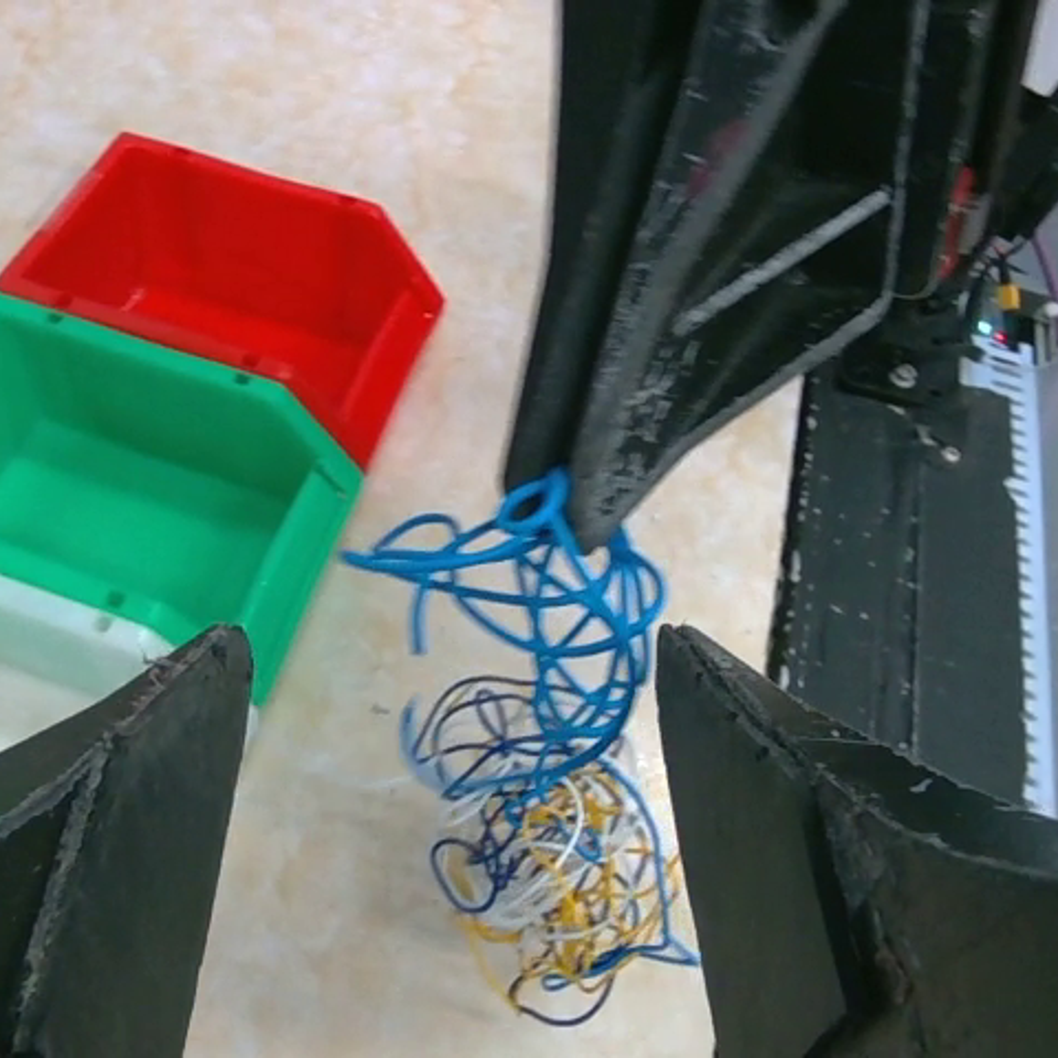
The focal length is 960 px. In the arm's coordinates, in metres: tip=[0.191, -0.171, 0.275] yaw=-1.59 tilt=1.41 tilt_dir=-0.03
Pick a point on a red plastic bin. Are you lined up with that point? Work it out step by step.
Red plastic bin: pixel (243, 265)
Spot straight below the gripper: (433, 923)
Gap right in the picture: about -0.105 m
Gap up in the picture: about 0.325 m
Picture right, in the arm's axes = (cos(yaw), sin(yaw)) = (cos(-1.59), sin(-1.59)) = (-0.019, -1.000)
Picture up, in the arm's axes = (-sin(yaw), cos(yaw)) = (1.000, -0.019)
Move = gap right * picture right + gap up * picture up = -0.105 * (-0.019, -1.000) + 0.325 * (1.000, -0.019) = (0.327, 0.099) m
New position = tip + move = (0.191, -0.171) + (0.327, 0.099) = (0.518, -0.072) m
Length of the move = sqrt(0.327^2 + 0.099^2) = 0.342 m
Lined up (within 0.02 m)? 0.342 >= 0.02, so no
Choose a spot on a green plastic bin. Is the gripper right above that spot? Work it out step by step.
Green plastic bin: pixel (120, 472)
Spot straight below the gripper: (433, 923)
Gap right in the picture: about -0.155 m
Gap up in the picture: about 0.203 m
Picture right, in the arm's axes = (cos(yaw), sin(yaw)) = (cos(-1.59), sin(-1.59)) = (-0.019, -1.000)
Picture up, in the arm's axes = (-sin(yaw), cos(yaw)) = (1.000, -0.019)
Move = gap right * picture right + gap up * picture up = -0.155 * (-0.019, -1.000) + 0.203 * (1.000, -0.019) = (0.206, 0.151) m
New position = tip + move = (0.191, -0.171) + (0.206, 0.151) = (0.397, -0.020) m
Length of the move = sqrt(0.206^2 + 0.151^2) = 0.255 m
Lined up (within 0.02 m)? 0.255 >= 0.02, so no
